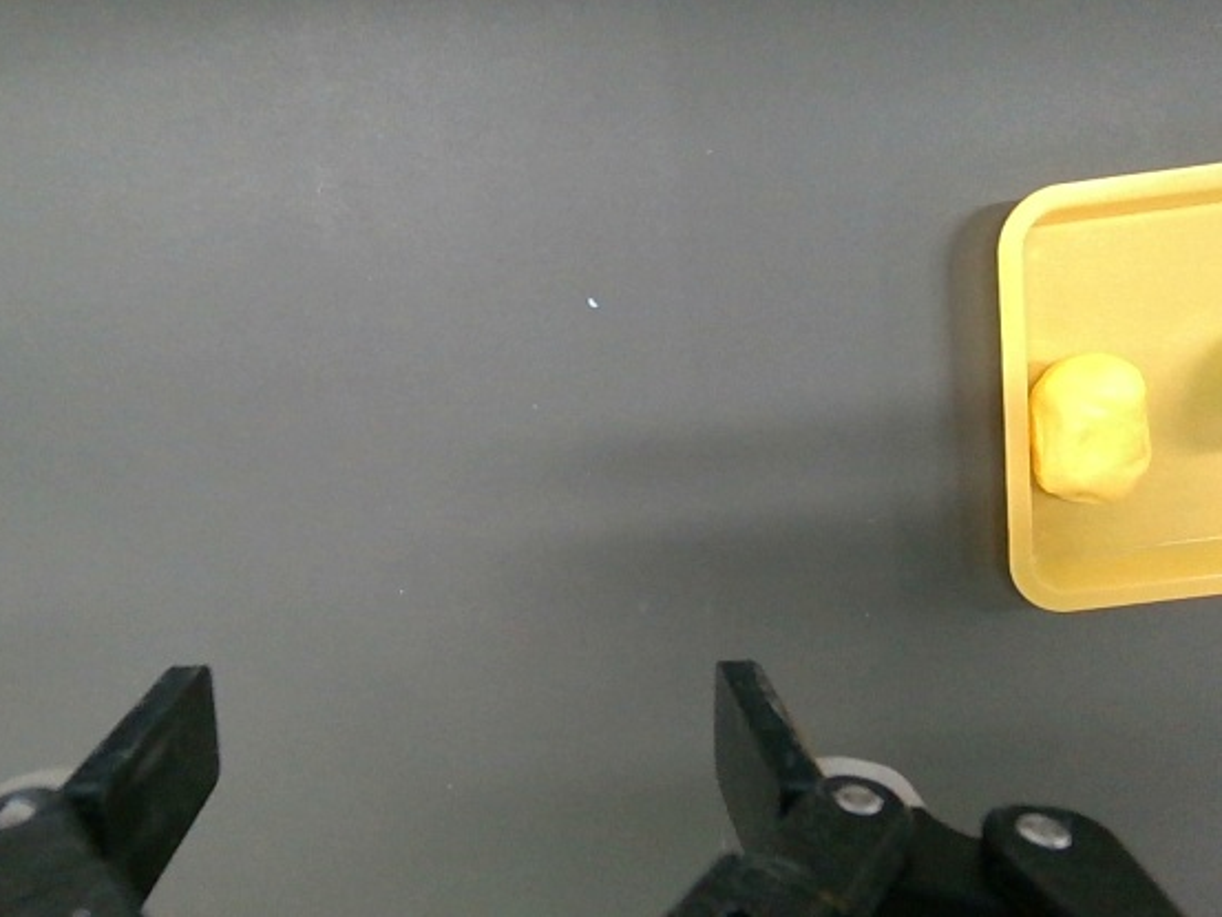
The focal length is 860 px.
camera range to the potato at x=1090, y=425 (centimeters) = 49
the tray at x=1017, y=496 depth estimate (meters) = 0.52
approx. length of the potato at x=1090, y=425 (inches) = 3
